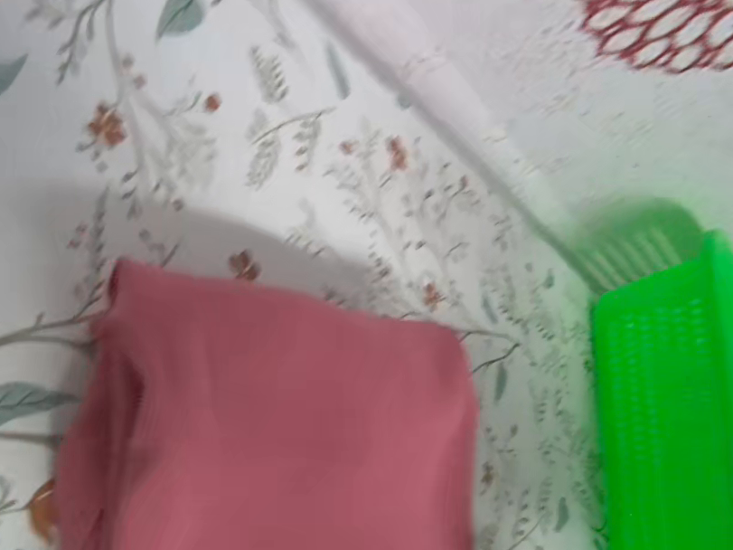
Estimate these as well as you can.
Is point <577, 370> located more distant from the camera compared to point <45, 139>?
yes
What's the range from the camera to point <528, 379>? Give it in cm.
38.2 centimetres
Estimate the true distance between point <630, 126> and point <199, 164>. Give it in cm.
34.6 centimetres
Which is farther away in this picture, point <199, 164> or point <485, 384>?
point <485, 384>
